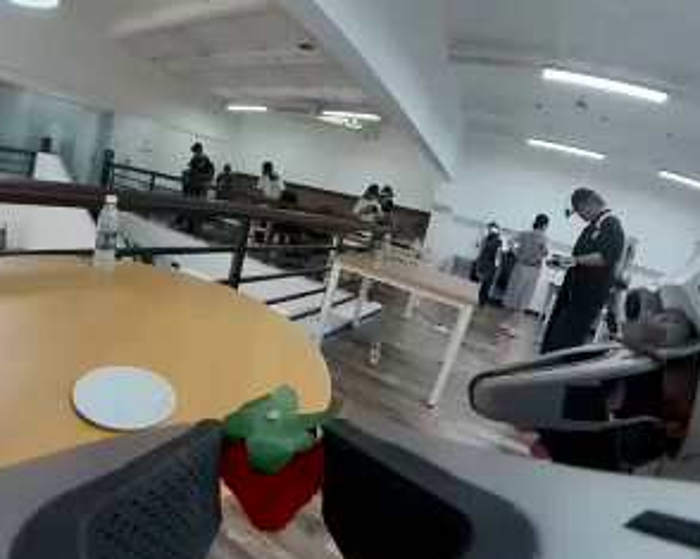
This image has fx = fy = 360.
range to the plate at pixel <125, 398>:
0.45 metres
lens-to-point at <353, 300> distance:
3.76 metres
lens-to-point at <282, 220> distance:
2.00 metres
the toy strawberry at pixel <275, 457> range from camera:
0.10 metres
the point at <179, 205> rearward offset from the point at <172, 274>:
0.22 metres
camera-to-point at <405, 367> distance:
2.87 metres
